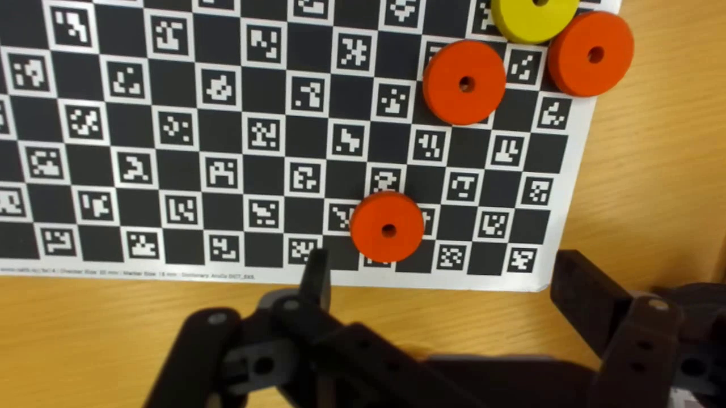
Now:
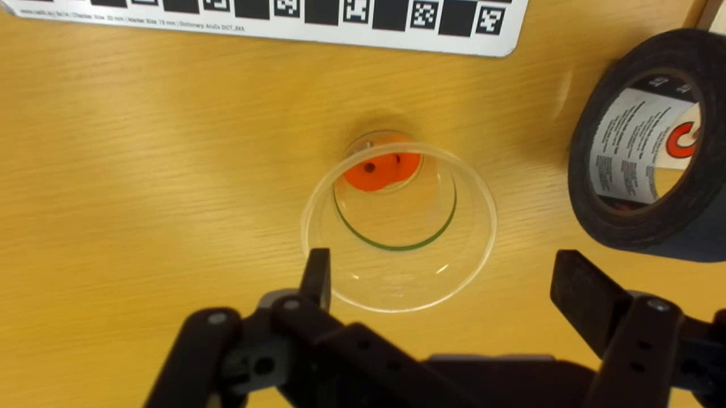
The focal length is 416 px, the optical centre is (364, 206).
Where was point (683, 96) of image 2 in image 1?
out of view
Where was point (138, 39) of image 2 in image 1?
[137, 288]
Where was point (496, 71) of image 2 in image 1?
[529, 302]
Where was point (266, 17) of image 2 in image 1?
[282, 265]
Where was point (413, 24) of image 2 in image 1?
[439, 266]
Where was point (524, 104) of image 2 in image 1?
[562, 333]
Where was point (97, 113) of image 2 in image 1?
[80, 363]
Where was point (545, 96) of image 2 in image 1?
hidden
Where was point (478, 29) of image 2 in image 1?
[510, 268]
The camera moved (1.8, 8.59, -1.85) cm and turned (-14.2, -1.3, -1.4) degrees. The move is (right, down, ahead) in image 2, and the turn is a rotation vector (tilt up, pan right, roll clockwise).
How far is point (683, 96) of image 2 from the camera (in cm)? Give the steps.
In image 1: out of view, so can't triangulate
Depth by eye ≈ 25.1 cm
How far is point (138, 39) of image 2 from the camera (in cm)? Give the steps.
In image 1: (137, 288)
Lens distortion: small
Corrected for the turn = (137, 288) rotated by (14.2, 1.3, 1.4) degrees = (152, 178)
Parallax in y = 178 − 39 = 139 px
Pixels from centre = 178 − 206 = -28 px
Depth = (focal length × move down − pixels from centre × move ahead) / parallax = (416 × 8.59 − (-28) × (-1.85)) / 139 = (3573.44 − 51.8) / 139 = 3521.64 / 139 = 25.3 cm
